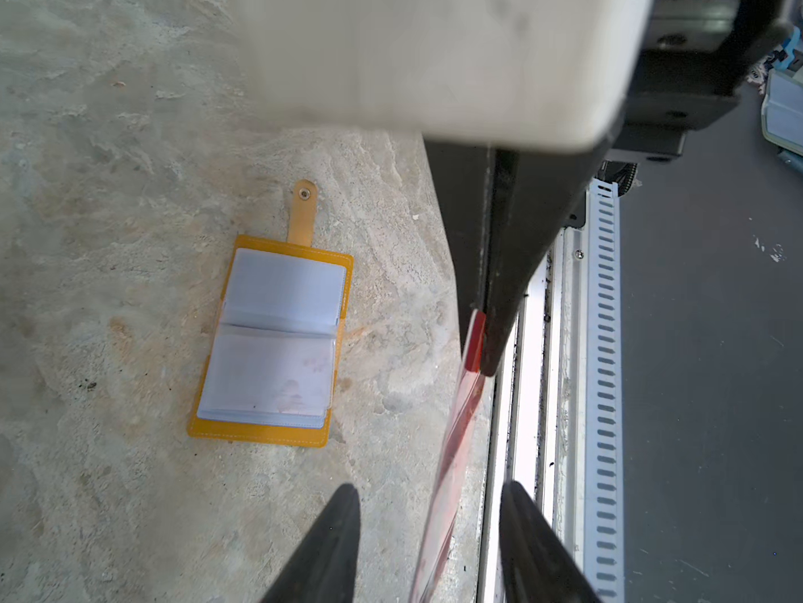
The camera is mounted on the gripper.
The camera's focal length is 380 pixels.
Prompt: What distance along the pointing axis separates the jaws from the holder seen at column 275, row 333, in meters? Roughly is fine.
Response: The holder seen at column 275, row 333 lies ahead of the gripper tips, along the gripper axis, by 0.21 meters.

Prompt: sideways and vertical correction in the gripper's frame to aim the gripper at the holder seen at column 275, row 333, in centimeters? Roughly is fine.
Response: To line the gripper up with the holder seen at column 275, row 333 in its own frame, it should move 12 centimeters to the left and 9 centimeters down.

